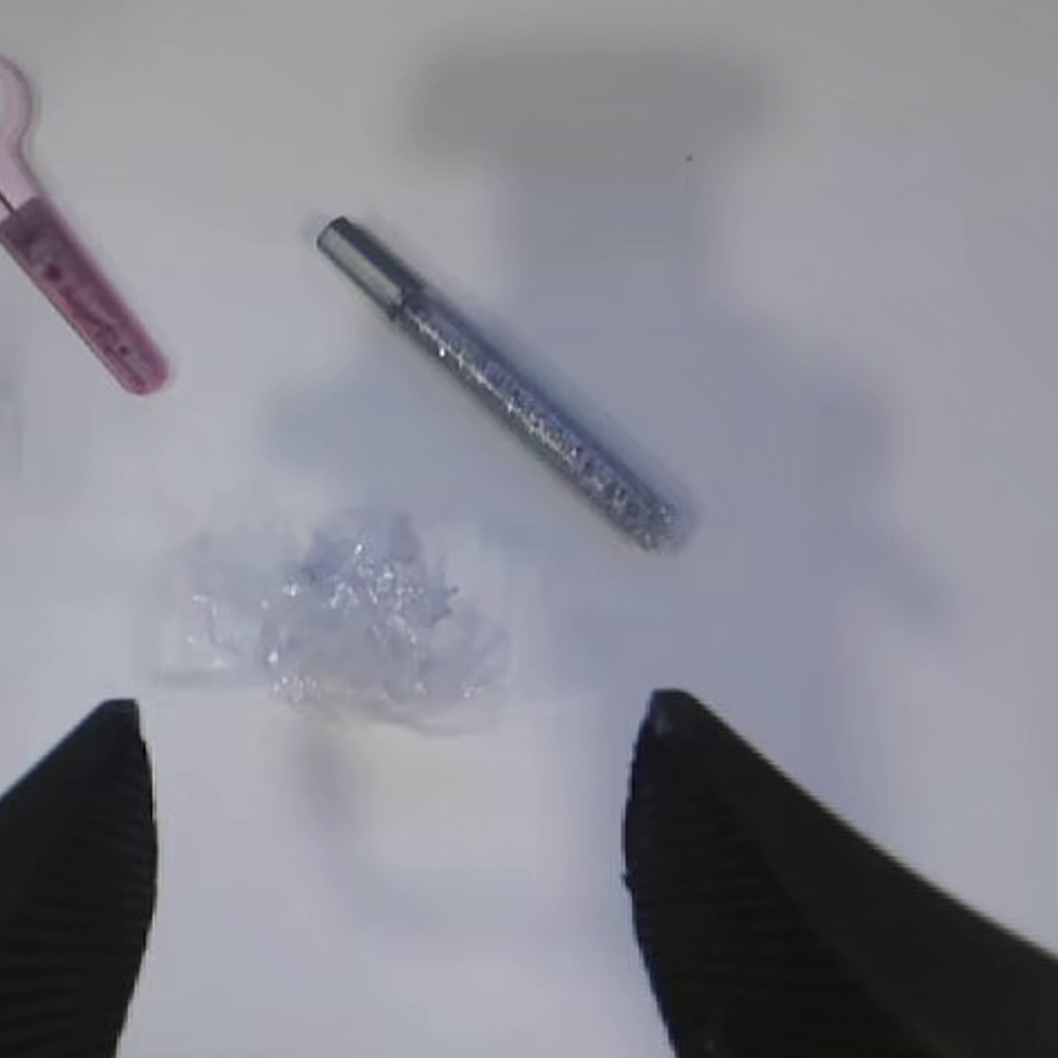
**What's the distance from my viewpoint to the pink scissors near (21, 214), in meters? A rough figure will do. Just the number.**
0.33

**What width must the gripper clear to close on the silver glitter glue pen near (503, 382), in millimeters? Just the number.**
15

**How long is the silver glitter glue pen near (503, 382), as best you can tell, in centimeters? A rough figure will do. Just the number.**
13

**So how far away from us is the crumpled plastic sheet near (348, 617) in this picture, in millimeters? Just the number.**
310

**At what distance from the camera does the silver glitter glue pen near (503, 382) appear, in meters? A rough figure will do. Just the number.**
0.30

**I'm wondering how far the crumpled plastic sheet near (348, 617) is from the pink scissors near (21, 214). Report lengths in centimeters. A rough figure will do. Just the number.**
15

